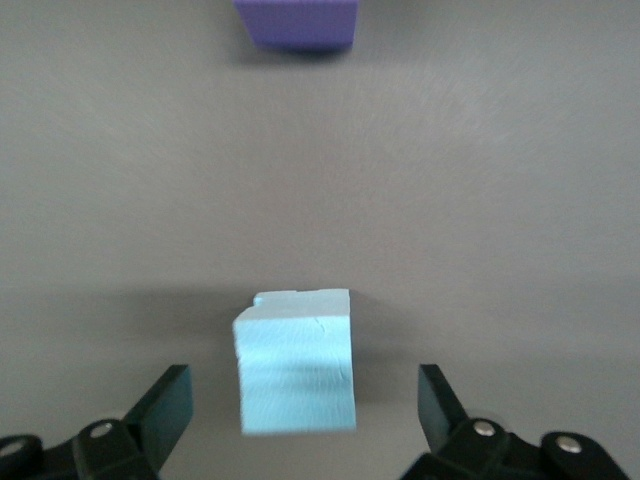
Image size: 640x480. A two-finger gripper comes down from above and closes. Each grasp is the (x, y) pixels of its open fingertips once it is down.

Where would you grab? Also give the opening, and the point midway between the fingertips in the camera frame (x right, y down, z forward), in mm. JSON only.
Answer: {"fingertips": [[232, 354], [370, 348]], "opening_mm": 76, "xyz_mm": [-12, 61, 213]}

